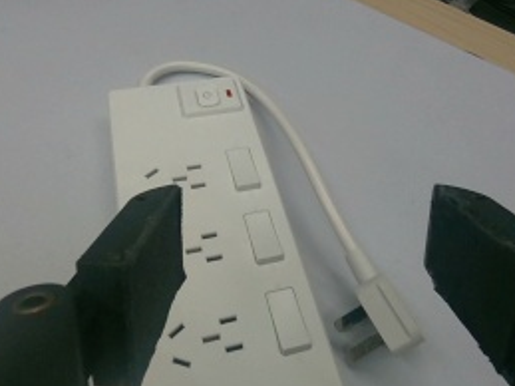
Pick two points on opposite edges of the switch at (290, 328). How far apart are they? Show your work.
Actual size ≈ 2.9 cm
Opposite edges: (280, 289), (296, 351)
Apparent size = √((296 - 280)² + (351 - 289)²) = 64 px
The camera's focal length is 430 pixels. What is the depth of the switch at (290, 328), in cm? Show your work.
Distance = focal length × actual size / apparent size = 430 × 2.9 / 64 = 19.5 cm
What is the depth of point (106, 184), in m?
0.258
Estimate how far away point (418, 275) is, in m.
0.244
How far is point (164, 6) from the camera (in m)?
0.359
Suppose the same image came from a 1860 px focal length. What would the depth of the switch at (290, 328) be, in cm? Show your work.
Distance = focal length × actual size / apparent size = 1860 × 2.9 / 64 = 84.3 cm
